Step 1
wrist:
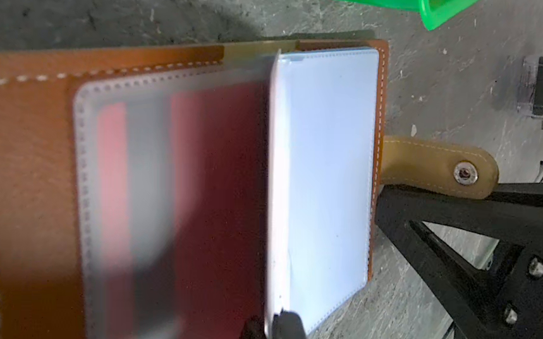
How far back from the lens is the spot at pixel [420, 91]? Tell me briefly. Around 22.9 centimeters.
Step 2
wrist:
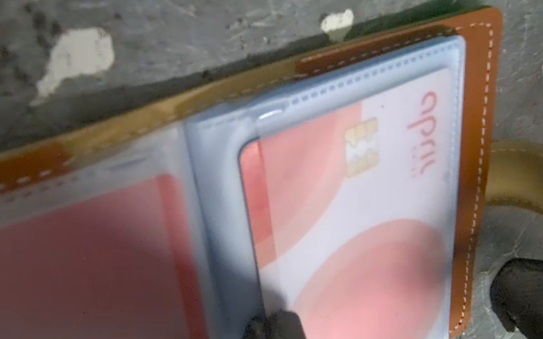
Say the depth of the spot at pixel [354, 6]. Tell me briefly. Looks like 8.8 centimeters.
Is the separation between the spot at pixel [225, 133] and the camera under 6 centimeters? No
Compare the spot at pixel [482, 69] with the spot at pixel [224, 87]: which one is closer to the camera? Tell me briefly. That would be the spot at pixel [224, 87].
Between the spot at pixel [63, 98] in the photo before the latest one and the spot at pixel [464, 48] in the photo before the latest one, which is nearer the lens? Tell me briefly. The spot at pixel [63, 98] in the photo before the latest one is in front.
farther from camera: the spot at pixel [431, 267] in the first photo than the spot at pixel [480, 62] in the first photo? No
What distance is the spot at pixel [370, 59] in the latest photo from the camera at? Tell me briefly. The depth is 8.8 centimeters.
